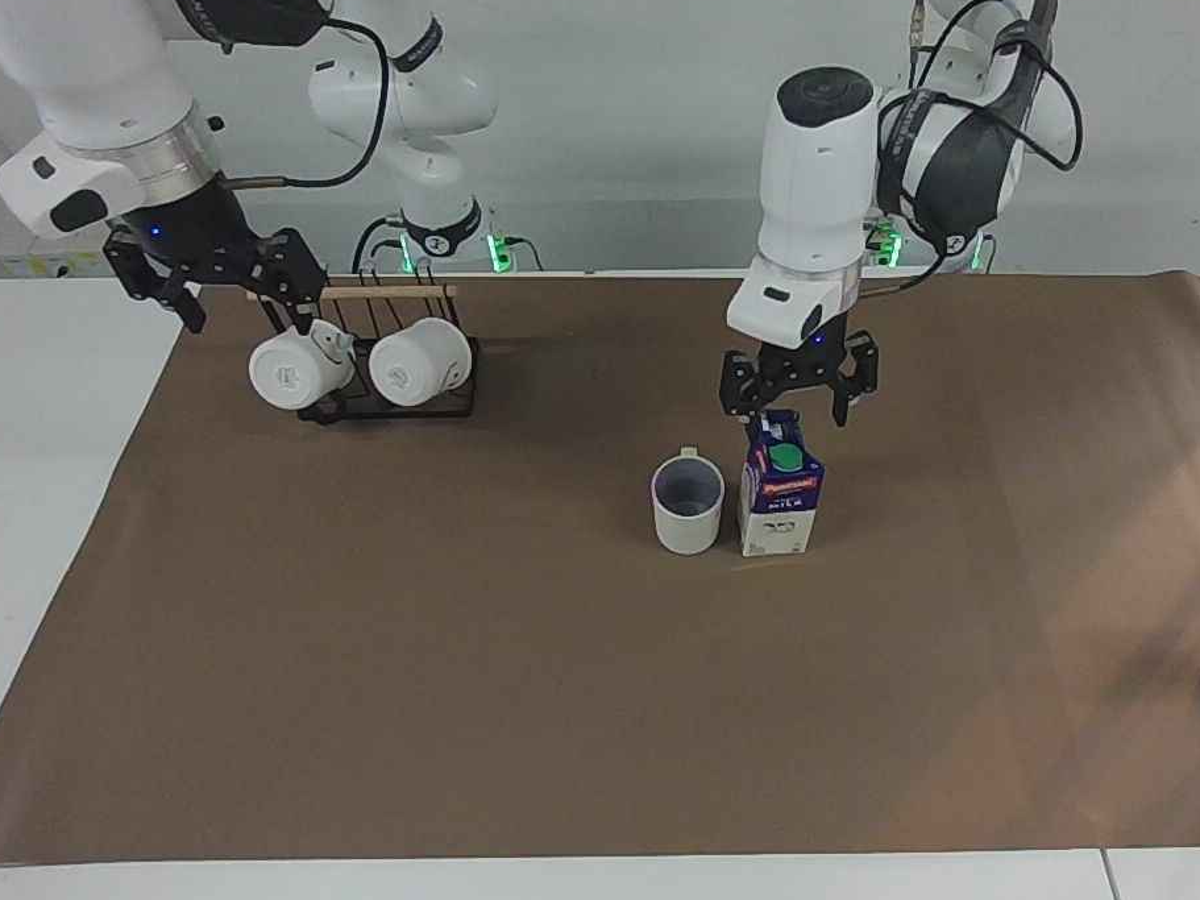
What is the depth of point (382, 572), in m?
0.948
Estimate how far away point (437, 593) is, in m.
0.936
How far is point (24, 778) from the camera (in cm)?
80.7
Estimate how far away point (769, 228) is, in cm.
64.3
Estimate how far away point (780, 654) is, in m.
0.901
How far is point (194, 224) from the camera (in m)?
0.572
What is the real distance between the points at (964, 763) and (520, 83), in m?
1.462
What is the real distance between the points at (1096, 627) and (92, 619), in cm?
113.3
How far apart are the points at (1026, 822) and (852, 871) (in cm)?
18.3
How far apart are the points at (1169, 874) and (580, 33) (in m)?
1.580
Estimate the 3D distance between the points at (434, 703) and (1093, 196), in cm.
183.4
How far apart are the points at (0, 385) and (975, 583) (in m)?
1.307
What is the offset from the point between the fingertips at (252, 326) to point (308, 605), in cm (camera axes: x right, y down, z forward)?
-5.6, 29.0, 21.7
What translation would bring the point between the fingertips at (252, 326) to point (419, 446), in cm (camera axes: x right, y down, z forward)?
2.5, 11.0, 35.0
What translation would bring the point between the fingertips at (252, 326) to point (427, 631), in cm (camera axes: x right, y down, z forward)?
8.4, 31.7, 20.3
